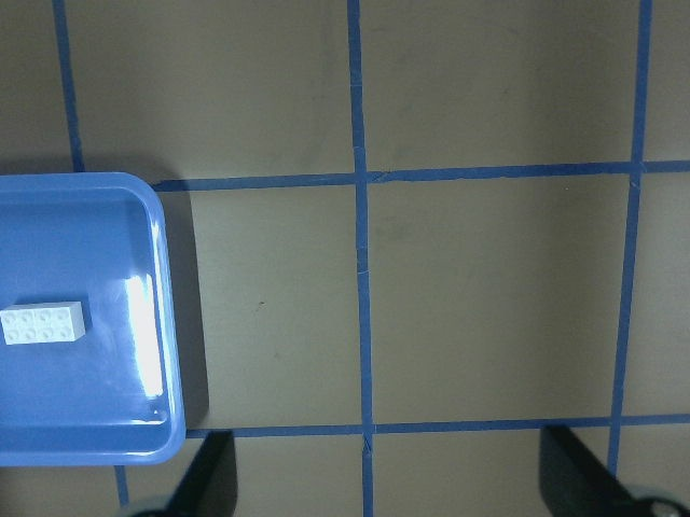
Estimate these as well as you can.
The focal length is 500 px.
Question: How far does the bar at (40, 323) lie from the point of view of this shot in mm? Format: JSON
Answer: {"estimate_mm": 443}

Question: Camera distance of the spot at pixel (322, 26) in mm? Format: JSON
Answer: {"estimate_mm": 412}

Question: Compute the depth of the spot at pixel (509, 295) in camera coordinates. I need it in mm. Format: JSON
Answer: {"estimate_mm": 457}

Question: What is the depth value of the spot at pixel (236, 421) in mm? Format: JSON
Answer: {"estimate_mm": 485}

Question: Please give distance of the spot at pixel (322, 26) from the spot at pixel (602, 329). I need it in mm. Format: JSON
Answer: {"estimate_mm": 365}

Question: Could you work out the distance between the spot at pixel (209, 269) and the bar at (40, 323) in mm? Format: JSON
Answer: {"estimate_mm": 155}

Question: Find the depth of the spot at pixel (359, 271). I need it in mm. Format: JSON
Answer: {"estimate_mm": 454}

